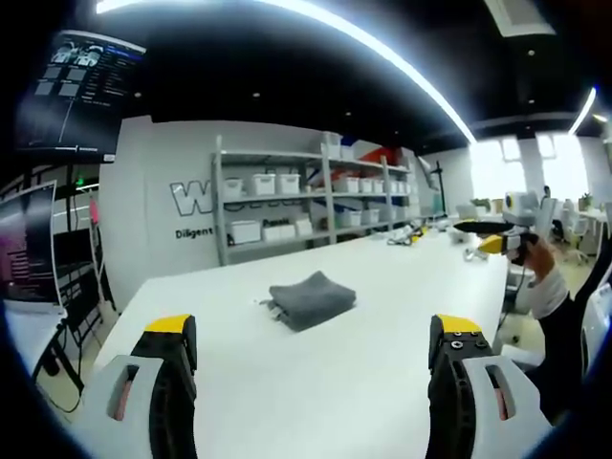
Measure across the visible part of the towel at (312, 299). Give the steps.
Actual size ≈ 21.0 cm
Opposite edges: (272, 313), (348, 288)
Size in pixels = √((348 − 272)² + (313 − 288)²) = 80 px
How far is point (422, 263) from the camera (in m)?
0.775
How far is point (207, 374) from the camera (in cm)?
25.4
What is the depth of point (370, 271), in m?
0.787
